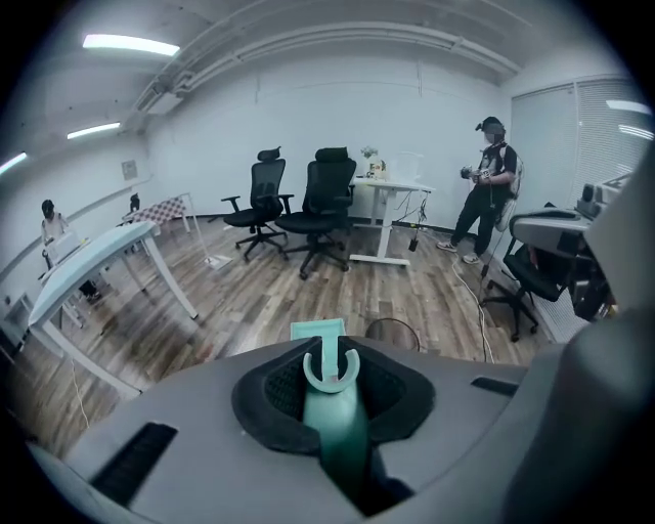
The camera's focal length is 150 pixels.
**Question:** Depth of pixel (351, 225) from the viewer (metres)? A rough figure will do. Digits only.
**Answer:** 2.3

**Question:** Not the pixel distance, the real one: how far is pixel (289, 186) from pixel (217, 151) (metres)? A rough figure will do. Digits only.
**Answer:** 1.7

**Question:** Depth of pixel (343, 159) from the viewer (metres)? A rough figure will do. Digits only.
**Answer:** 1.4

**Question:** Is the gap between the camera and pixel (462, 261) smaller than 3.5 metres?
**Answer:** Yes.

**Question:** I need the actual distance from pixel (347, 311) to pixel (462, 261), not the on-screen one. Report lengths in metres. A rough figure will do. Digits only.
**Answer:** 1.6

